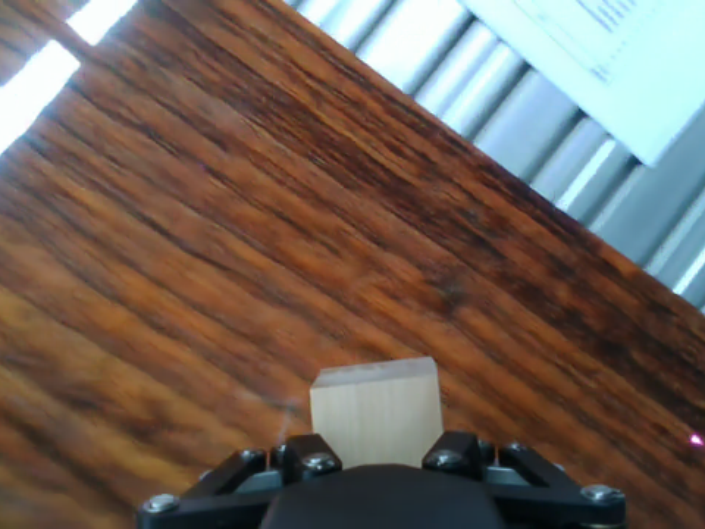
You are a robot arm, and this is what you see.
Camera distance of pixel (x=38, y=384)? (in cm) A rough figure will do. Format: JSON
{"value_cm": 36}

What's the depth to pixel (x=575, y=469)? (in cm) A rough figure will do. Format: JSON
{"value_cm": 36}

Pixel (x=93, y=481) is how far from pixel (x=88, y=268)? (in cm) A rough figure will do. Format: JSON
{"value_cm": 11}

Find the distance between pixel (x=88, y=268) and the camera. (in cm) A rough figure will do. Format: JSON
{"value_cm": 37}

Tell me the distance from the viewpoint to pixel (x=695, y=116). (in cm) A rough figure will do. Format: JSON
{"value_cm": 37}

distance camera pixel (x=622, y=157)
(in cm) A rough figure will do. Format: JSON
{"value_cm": 37}

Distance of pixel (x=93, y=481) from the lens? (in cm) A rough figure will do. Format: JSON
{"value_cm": 36}

